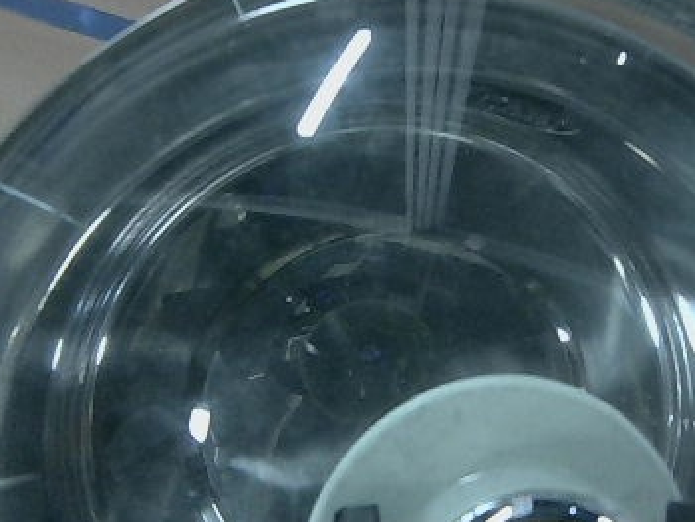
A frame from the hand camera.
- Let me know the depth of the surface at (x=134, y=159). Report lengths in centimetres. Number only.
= 21.5
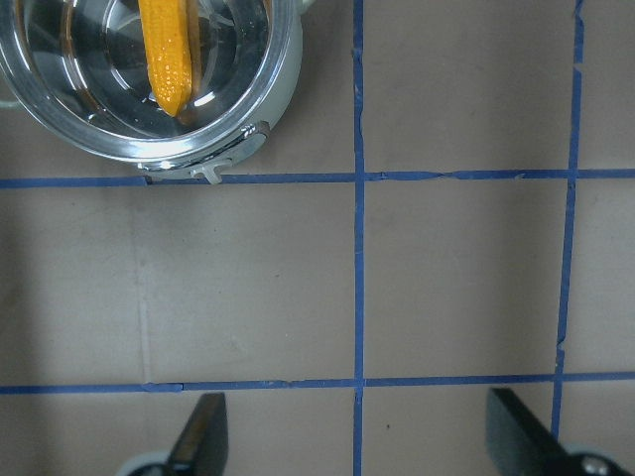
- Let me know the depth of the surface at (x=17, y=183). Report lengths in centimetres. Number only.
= 49.9
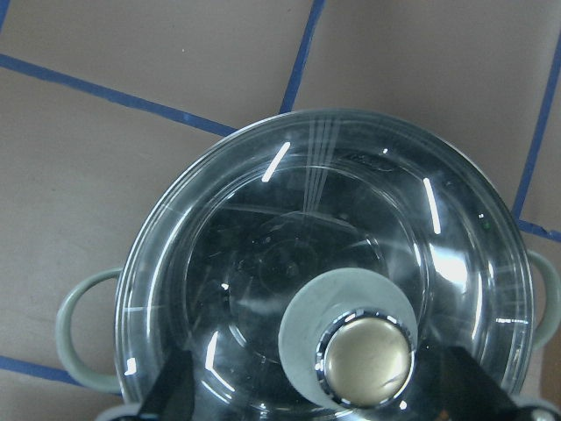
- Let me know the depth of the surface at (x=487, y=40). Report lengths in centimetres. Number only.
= 37.9
